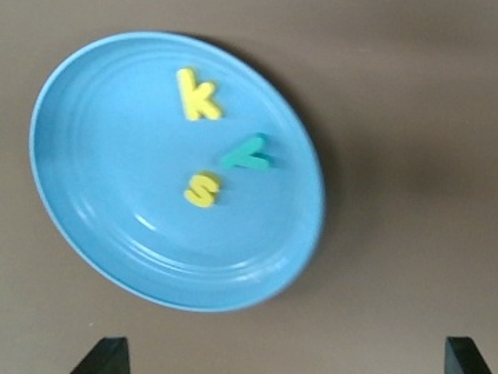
I need to center on the blue plate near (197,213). Shift left or right? Left
Let me know the depth of the blue plate. (Unit: centimeters) About 36.8cm
